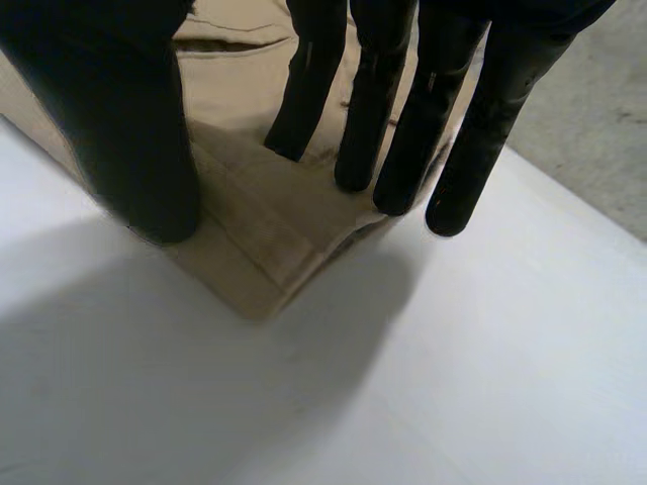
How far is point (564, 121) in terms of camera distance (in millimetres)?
524

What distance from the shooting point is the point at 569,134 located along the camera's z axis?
0.526 metres

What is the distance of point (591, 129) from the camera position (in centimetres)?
51.3

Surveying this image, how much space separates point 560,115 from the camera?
52.3 centimetres

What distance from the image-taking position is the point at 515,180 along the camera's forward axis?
44.8 cm

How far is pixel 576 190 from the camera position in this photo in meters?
0.543

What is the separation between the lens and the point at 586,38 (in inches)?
19.10

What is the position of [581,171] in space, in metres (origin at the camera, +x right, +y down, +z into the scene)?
(0.354, -0.092, 0.534)

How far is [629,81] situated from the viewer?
0.479 meters

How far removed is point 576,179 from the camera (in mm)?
540
